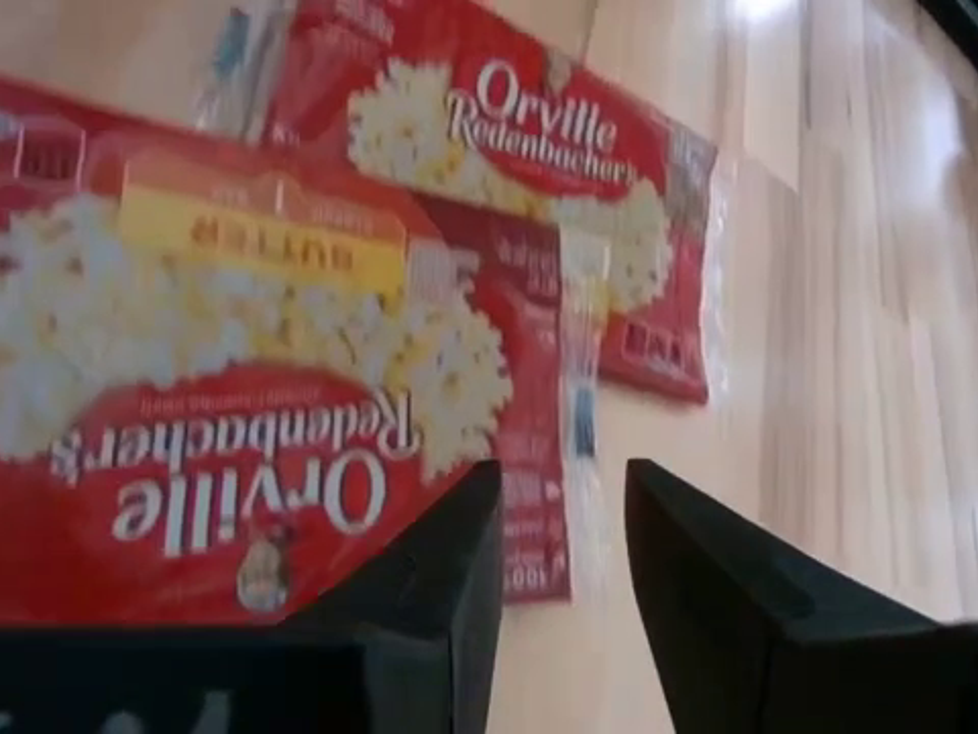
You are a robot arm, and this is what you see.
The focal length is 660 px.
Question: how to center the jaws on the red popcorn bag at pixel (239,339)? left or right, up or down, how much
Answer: left 6.6 centimetres and up 1.4 centimetres

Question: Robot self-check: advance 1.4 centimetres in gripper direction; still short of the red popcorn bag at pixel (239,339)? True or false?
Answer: true

